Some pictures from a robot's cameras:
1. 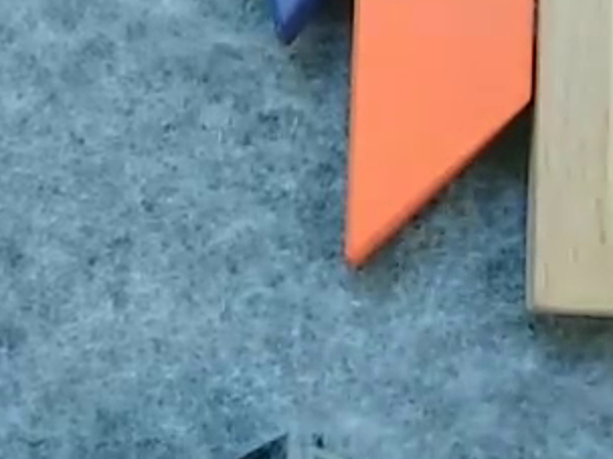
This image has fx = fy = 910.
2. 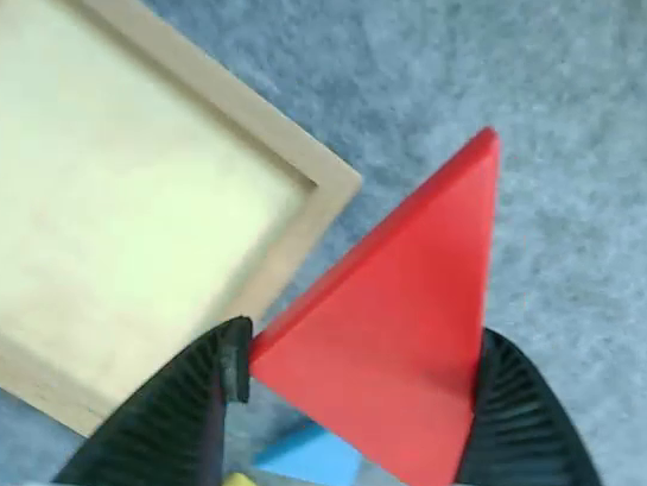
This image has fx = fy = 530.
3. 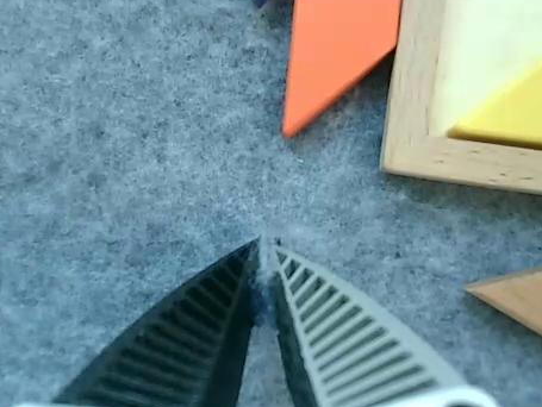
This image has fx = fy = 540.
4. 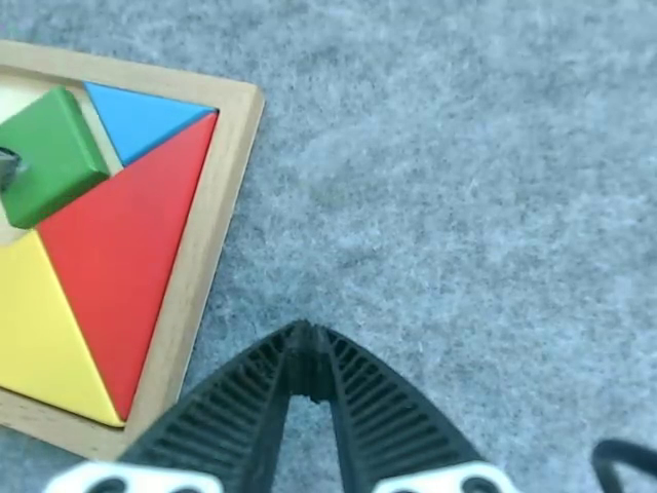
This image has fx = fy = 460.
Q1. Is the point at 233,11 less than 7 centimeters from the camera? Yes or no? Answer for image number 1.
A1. No.

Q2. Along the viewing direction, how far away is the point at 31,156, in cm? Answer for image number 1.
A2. Roughly 14 centimeters.

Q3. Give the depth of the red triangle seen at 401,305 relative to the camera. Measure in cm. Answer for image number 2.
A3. About 10 centimeters from the camera.

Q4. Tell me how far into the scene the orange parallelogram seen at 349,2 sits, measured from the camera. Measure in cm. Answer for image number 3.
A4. Around 12 centimeters.

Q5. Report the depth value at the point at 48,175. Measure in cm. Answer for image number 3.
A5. I'd estimate 14 centimeters.

